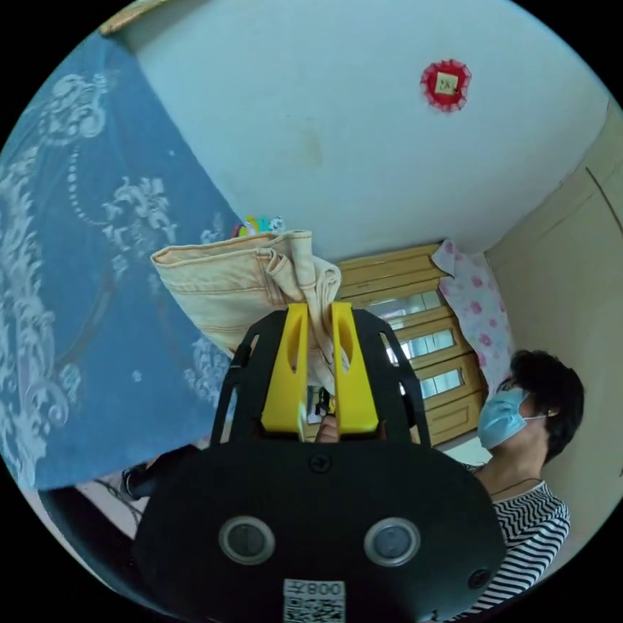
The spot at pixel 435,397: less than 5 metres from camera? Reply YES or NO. YES
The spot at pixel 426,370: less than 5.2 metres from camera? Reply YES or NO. YES
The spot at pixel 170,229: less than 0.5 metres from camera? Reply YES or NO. NO
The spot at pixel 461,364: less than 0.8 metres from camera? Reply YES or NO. NO
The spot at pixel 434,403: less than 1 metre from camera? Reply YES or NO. NO
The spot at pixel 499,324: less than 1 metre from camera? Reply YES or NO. NO
